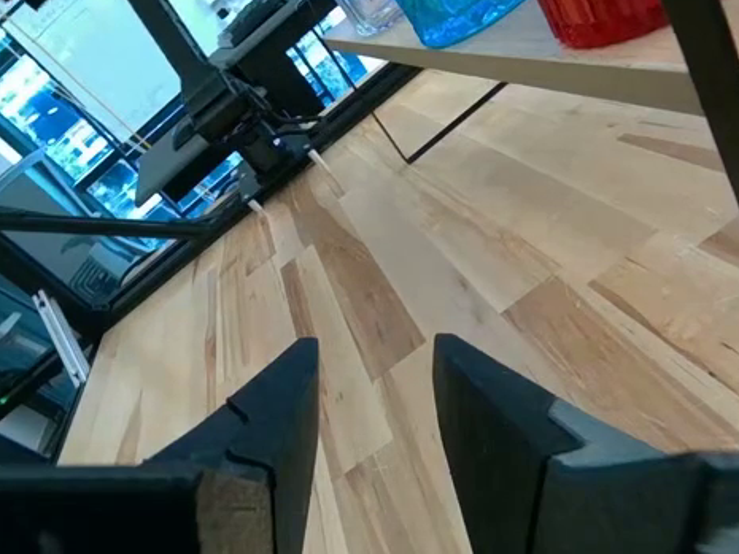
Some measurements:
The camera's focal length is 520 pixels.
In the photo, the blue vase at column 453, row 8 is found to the right of the gripper.
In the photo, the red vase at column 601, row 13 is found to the right of the gripper.
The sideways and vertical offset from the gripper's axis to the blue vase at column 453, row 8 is 4 cm to the right and 8 cm up.
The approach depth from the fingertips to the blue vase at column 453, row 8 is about 13 cm.
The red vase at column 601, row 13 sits 13 cm from the camera.
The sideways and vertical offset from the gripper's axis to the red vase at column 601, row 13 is 6 cm to the right and 7 cm up.
